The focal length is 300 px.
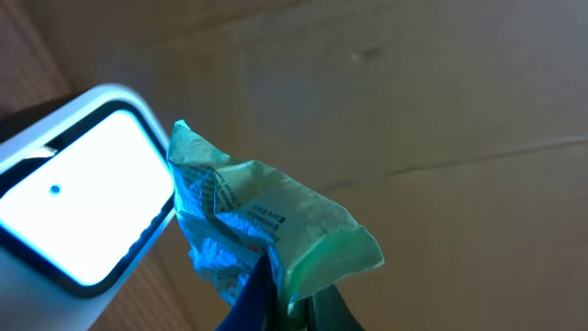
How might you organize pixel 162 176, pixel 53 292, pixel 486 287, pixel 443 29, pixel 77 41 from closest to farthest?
pixel 53 292
pixel 162 176
pixel 443 29
pixel 77 41
pixel 486 287

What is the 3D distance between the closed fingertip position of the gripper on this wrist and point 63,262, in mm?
107

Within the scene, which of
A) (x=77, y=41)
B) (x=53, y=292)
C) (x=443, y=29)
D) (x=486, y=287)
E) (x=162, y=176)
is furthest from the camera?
(x=486, y=287)

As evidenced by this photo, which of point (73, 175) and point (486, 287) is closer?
point (73, 175)

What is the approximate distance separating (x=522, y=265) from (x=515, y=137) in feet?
0.427

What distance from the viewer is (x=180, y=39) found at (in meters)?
0.236

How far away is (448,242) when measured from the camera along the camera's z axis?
279 mm

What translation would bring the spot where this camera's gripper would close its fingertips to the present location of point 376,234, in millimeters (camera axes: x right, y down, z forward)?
(81, 33, 189)

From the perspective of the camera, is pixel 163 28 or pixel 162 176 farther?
pixel 163 28

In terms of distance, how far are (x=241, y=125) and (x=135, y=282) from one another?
16.4cm

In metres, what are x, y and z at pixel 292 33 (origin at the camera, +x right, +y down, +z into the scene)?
(0.001, -0.100, 0.226)

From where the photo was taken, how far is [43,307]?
123mm

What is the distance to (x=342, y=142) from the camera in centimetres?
25.4

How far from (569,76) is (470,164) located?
0.293 ft

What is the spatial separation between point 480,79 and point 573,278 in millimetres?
217

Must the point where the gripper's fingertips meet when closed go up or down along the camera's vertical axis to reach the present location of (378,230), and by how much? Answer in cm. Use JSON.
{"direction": "down", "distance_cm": 2.8}

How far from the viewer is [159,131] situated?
175 millimetres

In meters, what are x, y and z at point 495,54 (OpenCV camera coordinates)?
(0.151, -0.081, 0.217)

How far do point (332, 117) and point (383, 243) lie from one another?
0.439 feet

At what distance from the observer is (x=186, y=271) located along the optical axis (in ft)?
1.002

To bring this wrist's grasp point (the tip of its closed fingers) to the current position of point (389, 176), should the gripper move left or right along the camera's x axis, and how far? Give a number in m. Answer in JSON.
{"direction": "right", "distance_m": 0.086}

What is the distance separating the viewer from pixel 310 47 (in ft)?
0.750

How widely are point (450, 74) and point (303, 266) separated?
0.694 feet

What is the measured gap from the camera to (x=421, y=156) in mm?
251

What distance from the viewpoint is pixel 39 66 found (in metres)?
0.213

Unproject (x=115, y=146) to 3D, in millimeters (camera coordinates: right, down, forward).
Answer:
(-93, -9, 156)
